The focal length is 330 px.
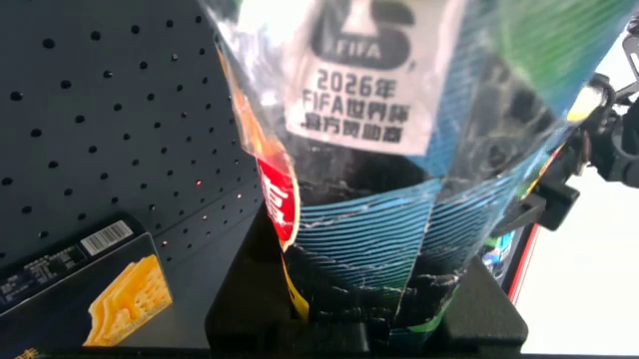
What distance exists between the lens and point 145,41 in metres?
0.239

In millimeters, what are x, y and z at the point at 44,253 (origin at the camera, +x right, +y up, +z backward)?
(-209, -53, -250)

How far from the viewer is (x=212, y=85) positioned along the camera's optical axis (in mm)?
297

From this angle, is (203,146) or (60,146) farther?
(203,146)

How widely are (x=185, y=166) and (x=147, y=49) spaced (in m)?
0.109

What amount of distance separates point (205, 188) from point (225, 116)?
0.261ft

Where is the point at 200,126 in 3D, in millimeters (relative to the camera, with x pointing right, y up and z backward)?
(-110, 55, -306)

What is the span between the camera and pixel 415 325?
6.8cm

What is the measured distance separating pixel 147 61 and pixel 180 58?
26 mm

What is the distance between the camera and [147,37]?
0.239 m

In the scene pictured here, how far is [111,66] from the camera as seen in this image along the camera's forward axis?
22.9 centimetres

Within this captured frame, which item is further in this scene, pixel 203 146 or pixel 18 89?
pixel 203 146

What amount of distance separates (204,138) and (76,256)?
142 millimetres

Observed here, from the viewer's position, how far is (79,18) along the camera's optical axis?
206 millimetres

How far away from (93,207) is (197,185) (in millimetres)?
94

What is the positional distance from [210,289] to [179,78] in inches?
9.53

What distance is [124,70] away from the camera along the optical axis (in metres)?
0.237

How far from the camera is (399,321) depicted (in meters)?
0.068

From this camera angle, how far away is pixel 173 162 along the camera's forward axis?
30.2 centimetres

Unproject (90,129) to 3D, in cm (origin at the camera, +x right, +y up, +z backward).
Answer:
(-16.5, 4.1, -23.7)
